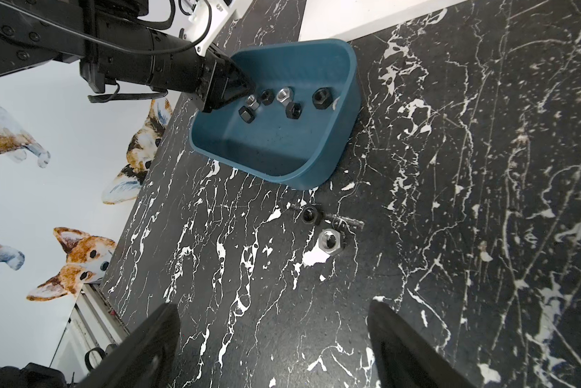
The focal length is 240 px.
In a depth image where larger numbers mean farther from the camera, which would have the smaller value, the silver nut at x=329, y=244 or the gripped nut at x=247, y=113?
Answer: the silver nut
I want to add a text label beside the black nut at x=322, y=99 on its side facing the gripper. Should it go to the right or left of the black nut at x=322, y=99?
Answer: left
